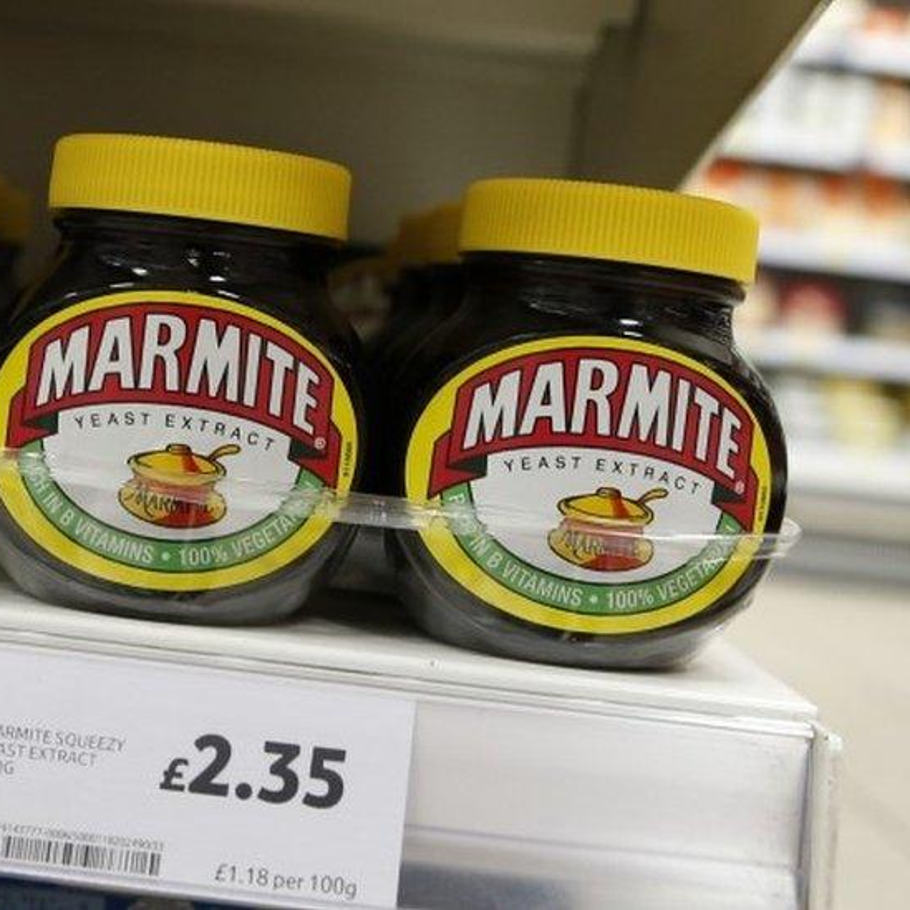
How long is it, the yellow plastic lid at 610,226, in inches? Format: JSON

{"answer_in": 2.2}

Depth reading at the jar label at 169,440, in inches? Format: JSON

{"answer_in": 20.4}

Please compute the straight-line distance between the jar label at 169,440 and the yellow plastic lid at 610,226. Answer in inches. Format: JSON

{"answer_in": 3.7}

